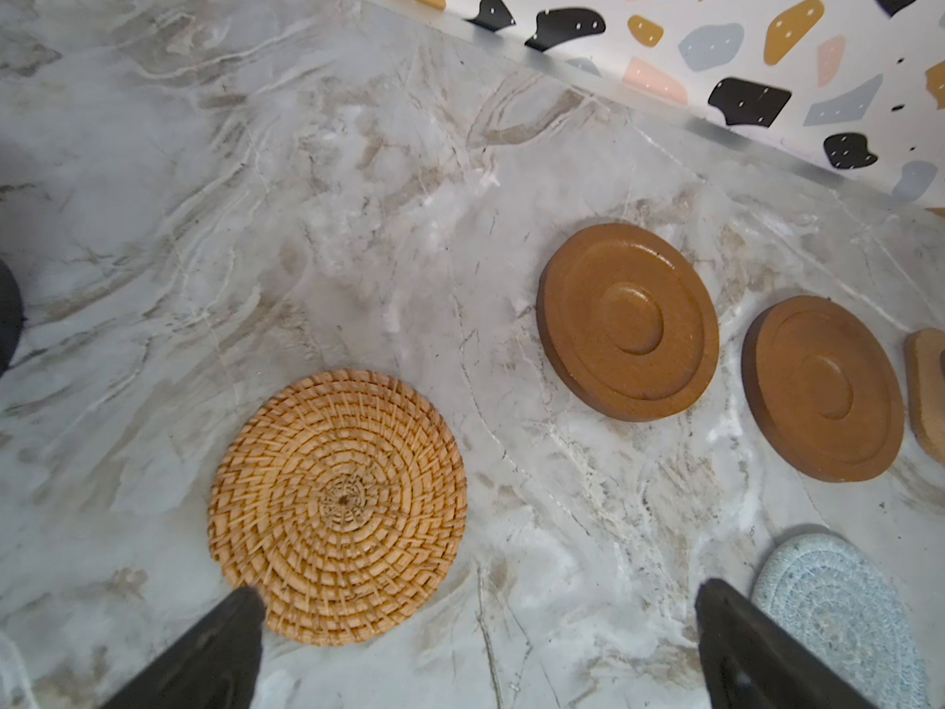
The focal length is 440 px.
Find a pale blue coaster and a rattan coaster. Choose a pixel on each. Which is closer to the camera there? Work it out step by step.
Pale blue coaster: pixel (822, 590), depth ≈ 23.5 cm
Rattan coaster: pixel (337, 506), depth ≈ 19.3 cm
Compare the depths: 19.3 < 23.5
Closer to the camera: rattan coaster
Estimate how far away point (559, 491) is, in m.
0.222
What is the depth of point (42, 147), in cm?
20.7
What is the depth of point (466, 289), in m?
0.240
